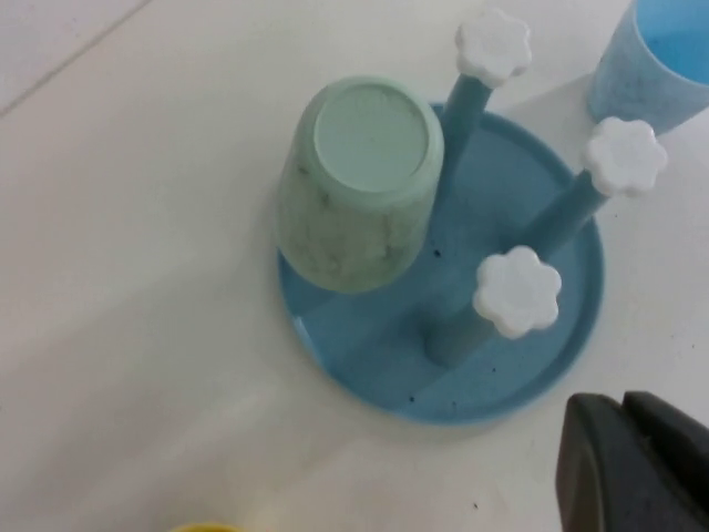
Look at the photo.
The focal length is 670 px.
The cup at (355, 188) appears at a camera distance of 26.2 centimeters.
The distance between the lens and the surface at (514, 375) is 40.0 centimeters.
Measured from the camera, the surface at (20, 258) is 40.6 centimeters away.
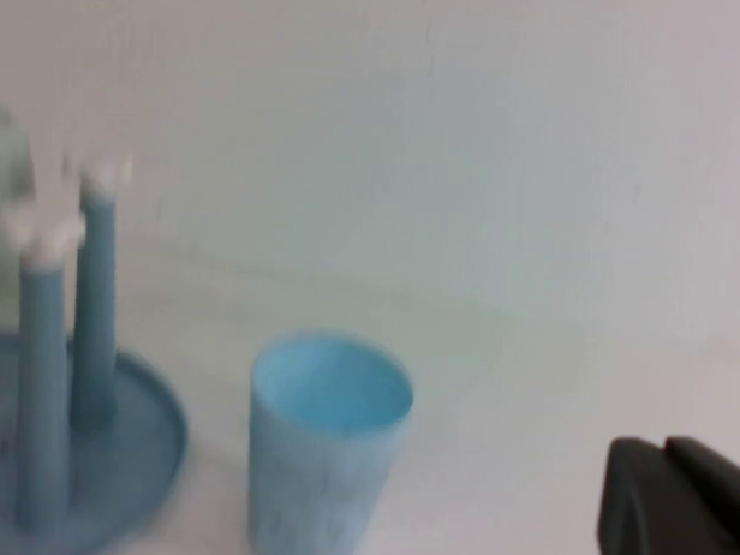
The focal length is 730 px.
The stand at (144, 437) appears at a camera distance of 41.2 centimeters.
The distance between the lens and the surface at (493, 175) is 59.3 centimeters.
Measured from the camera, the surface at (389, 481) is 42.5 centimeters away.
